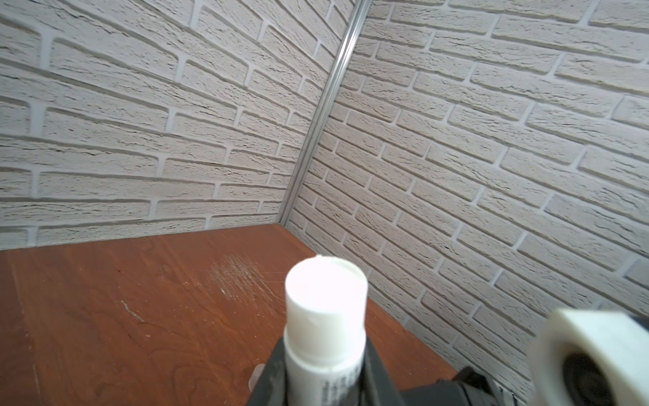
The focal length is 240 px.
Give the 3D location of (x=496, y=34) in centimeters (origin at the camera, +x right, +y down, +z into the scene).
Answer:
(38.4, -35.2, 55.5)

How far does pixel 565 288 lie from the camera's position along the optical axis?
1.648 ft

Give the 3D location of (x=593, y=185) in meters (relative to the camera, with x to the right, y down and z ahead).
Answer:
(0.523, -0.032, 0.477)

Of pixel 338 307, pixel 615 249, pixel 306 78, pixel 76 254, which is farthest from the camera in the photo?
pixel 306 78

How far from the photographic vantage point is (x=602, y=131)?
1.541 ft

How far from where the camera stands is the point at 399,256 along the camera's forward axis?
0.68 m

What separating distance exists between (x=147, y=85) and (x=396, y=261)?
67.4cm

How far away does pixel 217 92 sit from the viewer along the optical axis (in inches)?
21.30

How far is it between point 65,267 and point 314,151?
64.0cm

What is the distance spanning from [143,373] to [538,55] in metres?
0.86

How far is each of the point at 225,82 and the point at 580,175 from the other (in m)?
0.75

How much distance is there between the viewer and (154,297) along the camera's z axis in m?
0.40

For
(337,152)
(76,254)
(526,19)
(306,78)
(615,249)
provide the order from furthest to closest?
(337,152)
(306,78)
(526,19)
(615,249)
(76,254)

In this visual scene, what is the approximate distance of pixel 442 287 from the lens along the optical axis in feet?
2.06

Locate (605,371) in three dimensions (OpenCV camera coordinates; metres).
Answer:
(0.075, 0.042, 0.065)

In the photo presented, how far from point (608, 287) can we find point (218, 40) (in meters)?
0.89

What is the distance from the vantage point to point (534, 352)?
88mm

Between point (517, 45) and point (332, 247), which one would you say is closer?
point (517, 45)

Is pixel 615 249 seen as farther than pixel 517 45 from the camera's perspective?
No

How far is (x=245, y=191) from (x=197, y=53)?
1.132 feet

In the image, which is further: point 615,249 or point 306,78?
point 306,78

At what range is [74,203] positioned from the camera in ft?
1.42

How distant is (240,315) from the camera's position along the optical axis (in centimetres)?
44.2
